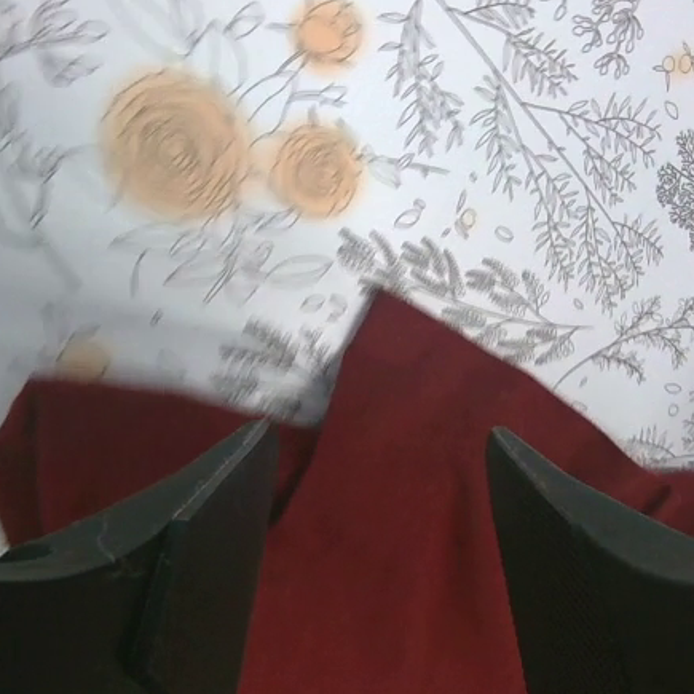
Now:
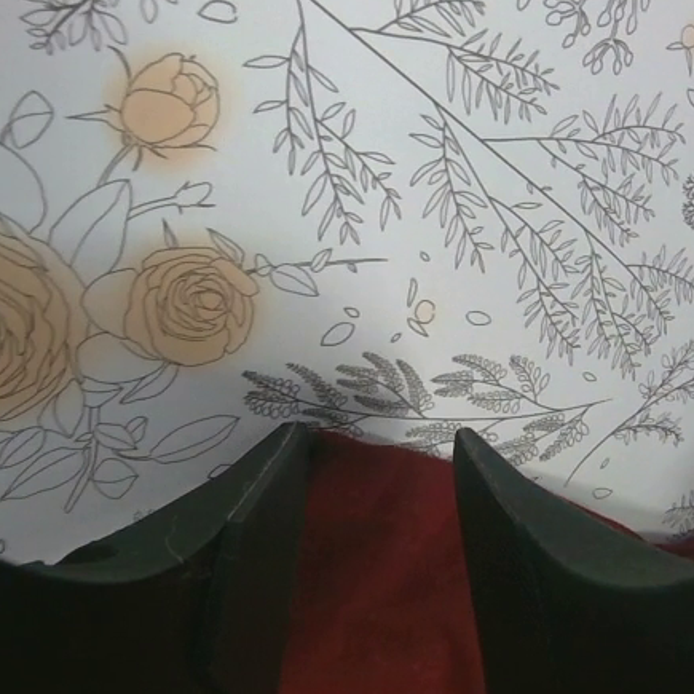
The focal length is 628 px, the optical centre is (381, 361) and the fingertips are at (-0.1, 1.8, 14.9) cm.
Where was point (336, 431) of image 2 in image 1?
[394, 294]
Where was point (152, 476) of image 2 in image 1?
[266, 290]
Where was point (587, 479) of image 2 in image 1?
[569, 391]
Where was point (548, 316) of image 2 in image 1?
[552, 246]
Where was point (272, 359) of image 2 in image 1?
[362, 224]
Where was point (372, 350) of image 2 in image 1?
[429, 236]
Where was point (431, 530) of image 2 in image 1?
[451, 387]
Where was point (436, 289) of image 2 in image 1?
[478, 203]
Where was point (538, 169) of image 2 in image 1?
[557, 133]
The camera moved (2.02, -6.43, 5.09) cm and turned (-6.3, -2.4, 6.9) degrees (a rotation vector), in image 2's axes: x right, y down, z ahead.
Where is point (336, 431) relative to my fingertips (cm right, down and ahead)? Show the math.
Match in image 1: (394, 294)
Lens distortion: small
Without the rotation = (394, 294) rotated by (6.3, 2.4, -6.9) degrees = (408, 220)
Parallax in y = 220 - 431 = -211 px
Pixels from centre = 220 - 361 = -141 px
Depth = (focal length * move down - pixels from centre * move ahead) / parallax = (628 * (-6.43) - (-141) * 5.09) / (-211) = (-4038.04 - (-717.69)) / (-211) = -3320.35 / (-211) = 15.7 cm
Right of the camera = (x - centre x) * depth / focal length = (336 - 381) * 15.7 / 628 = -1.1 cm
Down from the camera = (y - centre y) * depth / focal length = (431 - 361) * 15.7 / 628 = 1.8 cm
From the fingertips = (right, down, depth) - fingertips = (-1.1, 1.8, 15.7) - (-0.1, 1.8, 14.9) = (-1.0, 0.0, 0.8) cm
Would the fingertips close on that exact spot? maybe
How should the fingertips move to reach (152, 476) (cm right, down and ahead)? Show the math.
Match in image 1: (266, 290)
Lens distortion: small
Without the rotation = (266, 290) rotated by (6.3, 2.4, -6.9) degrees = (279, 233)
Parallax in y = 233 - 476 = -243 px
Pixels from centre = 233 - 361 = -128 px
Depth = (focal length * move down - pixels from centre * move ahead) / parallax = (628 * (-6.43) - (-128) * 5.09) / (-243) = (-4038.04 - (-651.52)) / (-243) = -3386.52 / (-243) = 13.9 cm
Right of the camera = (x - centre x) * depth / focal length = (152 - 381) * 13.9 / 628 = -5.1 cm
Down from the camera = (y - centre y) * depth / focal length = (476 - 361) * 13.9 / 628 = 2.5 cm
From the fingertips = (right, down, depth) - fingertips = (-5.1, 2.5, 13.9) - (-0.1, 1.8, 14.9) = (-5.0, 0.7, -1.0) cm
Would the fingertips close on that exact spot? maybe
